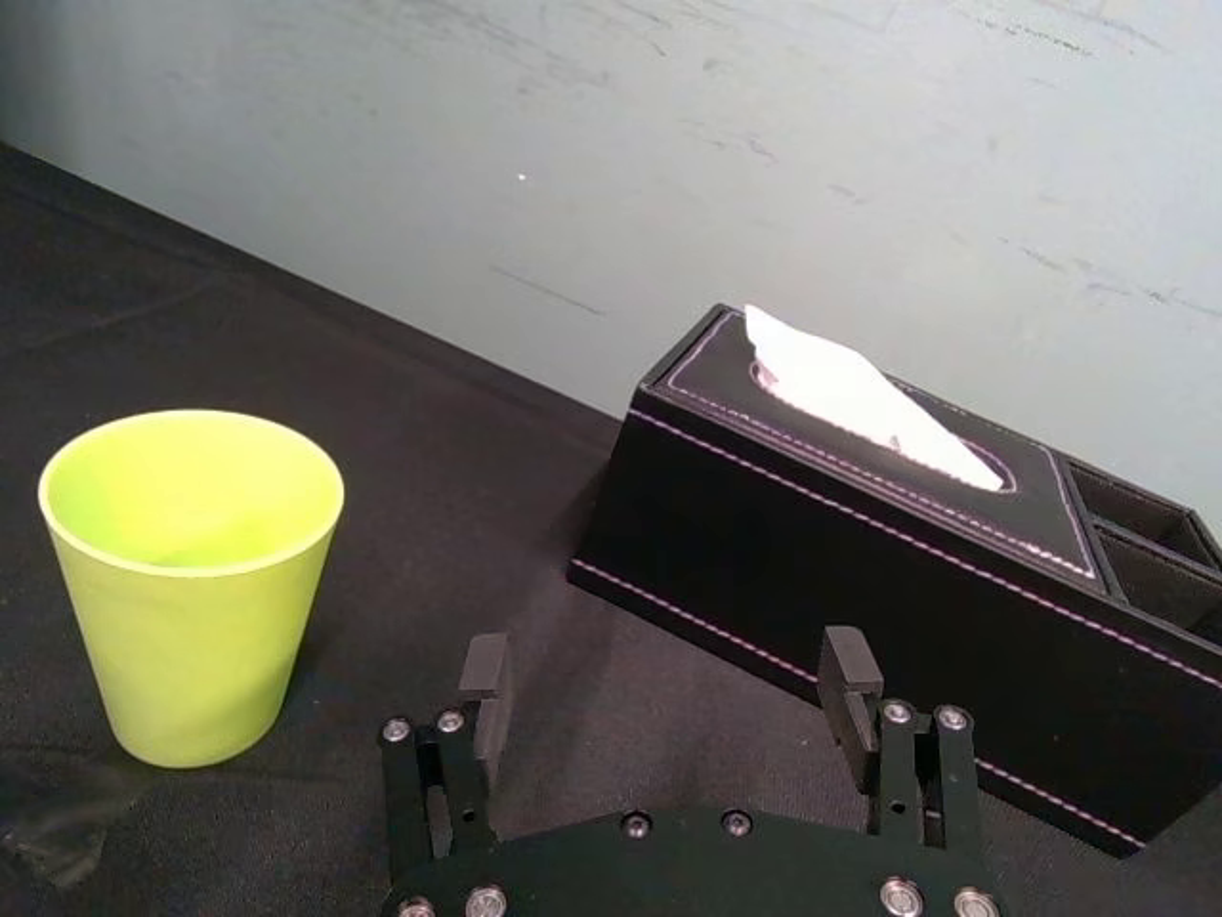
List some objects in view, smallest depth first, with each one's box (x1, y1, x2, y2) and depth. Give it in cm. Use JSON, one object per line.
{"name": "yellow-green plastic cup", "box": [38, 411, 344, 768], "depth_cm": 21.1}
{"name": "black leather tissue box", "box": [569, 306, 1222, 854], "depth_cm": 24.4}
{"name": "white tissue", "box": [745, 306, 1004, 491], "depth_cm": 29.8}

